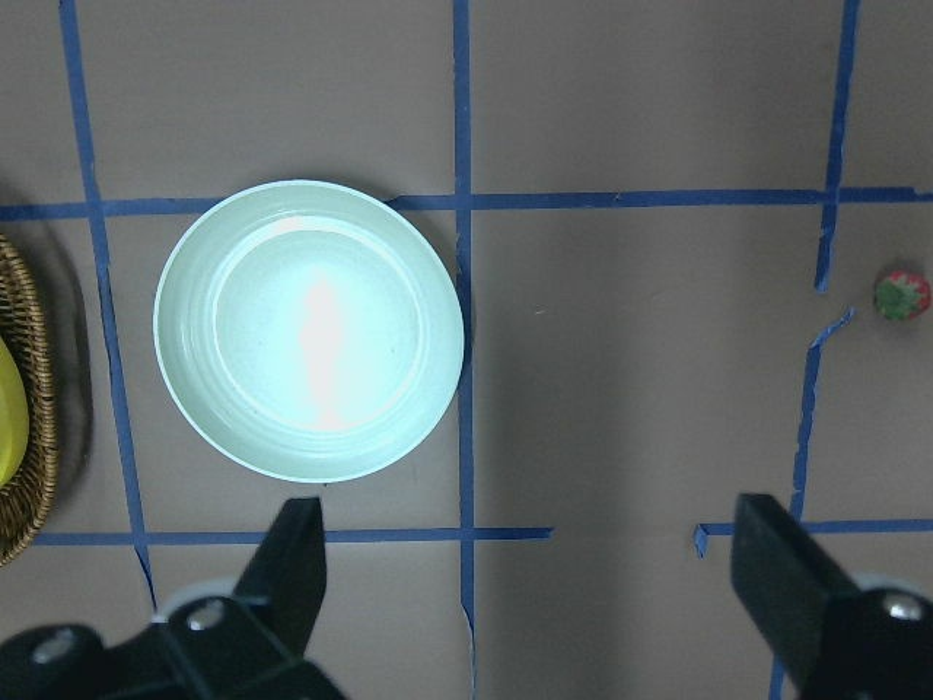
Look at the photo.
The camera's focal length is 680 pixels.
### left or right: which way does the mint-green plate seen at (309,324) go to reach the strawberry seen at (901,292)?
right

### Should the gripper move up or down in the image if it needs to get away from the strawberry seen at (901,292)?
down

